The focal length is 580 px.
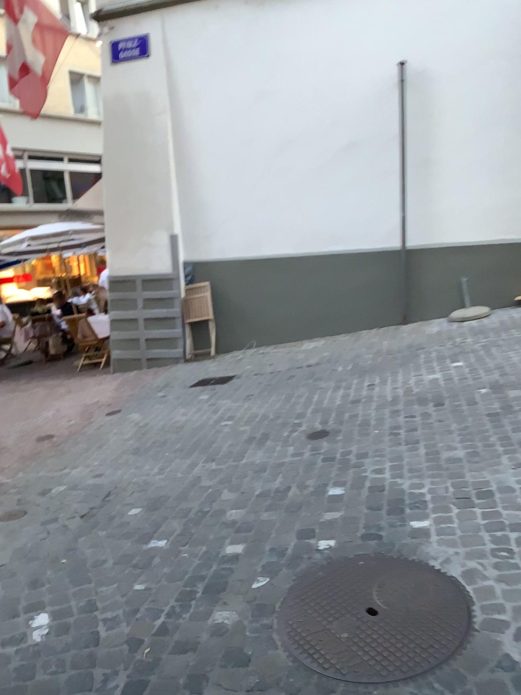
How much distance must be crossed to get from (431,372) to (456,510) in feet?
7.36

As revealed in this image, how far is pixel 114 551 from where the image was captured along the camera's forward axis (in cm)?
284

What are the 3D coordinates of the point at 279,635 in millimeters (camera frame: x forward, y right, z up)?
(2061, 72, -1050)

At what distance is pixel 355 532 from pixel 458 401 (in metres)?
1.72

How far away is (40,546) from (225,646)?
1.39m

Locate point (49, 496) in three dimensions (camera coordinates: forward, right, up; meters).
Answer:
(3.75, -1.36, -1.02)

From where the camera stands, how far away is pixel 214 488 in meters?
3.44

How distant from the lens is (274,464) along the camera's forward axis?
365cm

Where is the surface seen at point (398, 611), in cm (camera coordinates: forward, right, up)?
(209, 50, -98)

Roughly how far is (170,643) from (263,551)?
2.11 ft

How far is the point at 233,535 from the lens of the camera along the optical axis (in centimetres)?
284

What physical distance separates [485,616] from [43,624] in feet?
5.48

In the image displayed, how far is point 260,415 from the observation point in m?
4.67

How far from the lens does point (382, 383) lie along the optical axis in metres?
4.82

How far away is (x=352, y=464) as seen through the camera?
341cm

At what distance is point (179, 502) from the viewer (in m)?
3.32

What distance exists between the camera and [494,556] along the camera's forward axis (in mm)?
2299
